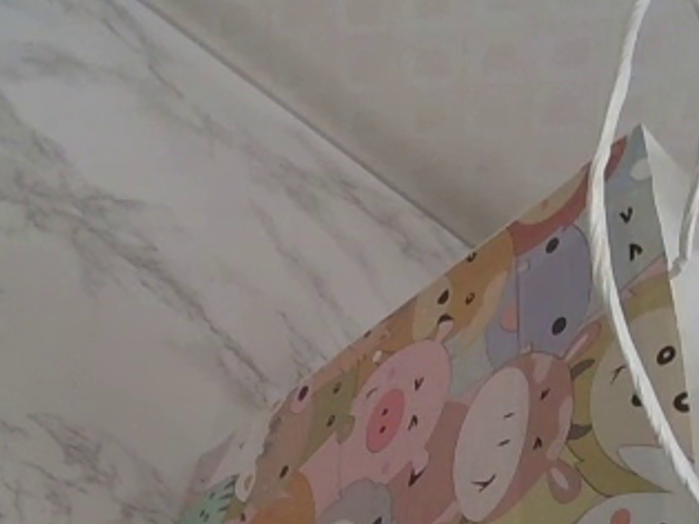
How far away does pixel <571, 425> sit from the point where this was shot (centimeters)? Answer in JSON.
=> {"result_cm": 22.4}
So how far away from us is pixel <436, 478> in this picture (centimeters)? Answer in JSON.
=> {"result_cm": 25.8}
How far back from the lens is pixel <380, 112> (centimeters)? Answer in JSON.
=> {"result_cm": 68.2}
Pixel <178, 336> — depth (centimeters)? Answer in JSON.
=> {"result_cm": 46.9}
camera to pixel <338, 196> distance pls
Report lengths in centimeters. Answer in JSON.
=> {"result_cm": 64.0}
